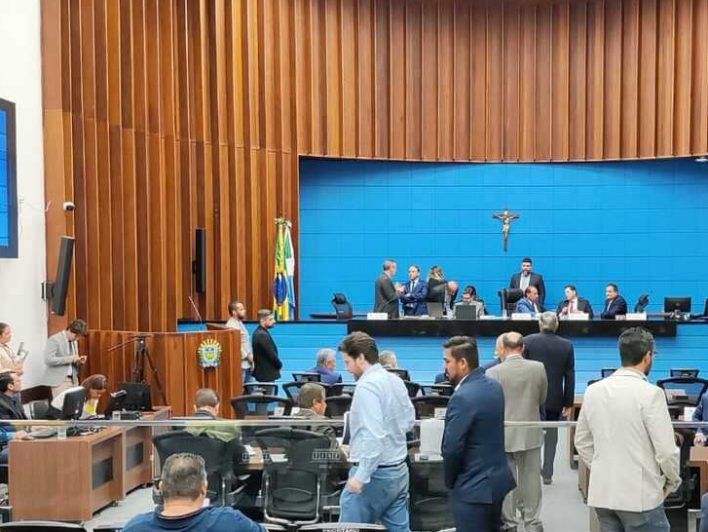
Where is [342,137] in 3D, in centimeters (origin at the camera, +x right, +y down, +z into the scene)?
(-16, -201, 1745)

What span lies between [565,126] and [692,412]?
33.1 feet

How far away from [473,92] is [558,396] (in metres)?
10.2

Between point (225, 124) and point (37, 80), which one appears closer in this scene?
point (37, 80)

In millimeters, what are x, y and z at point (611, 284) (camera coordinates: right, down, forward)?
(4044, 275, 16871)

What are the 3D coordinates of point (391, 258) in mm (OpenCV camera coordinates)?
(631, -116, 17935)

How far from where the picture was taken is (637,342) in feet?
14.8

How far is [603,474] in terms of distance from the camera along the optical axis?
4.44 metres

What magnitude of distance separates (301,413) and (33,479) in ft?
5.61

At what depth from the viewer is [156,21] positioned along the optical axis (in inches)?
581

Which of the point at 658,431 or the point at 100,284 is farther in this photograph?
the point at 100,284

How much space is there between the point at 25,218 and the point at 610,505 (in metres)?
8.50

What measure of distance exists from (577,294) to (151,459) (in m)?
11.8

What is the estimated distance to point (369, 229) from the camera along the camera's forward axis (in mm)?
18007

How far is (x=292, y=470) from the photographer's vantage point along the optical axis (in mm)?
5964

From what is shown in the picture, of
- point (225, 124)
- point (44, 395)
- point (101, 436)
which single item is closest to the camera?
point (101, 436)

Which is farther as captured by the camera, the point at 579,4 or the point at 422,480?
the point at 579,4

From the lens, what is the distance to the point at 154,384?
12.3 m

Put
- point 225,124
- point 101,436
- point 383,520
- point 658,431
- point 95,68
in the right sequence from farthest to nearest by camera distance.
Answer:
point 225,124
point 95,68
point 101,436
point 383,520
point 658,431

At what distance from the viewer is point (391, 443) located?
17.7ft

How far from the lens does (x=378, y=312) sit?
1556 centimetres

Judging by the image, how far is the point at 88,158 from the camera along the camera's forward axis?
42.2 ft

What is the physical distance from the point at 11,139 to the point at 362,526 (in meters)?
7.48
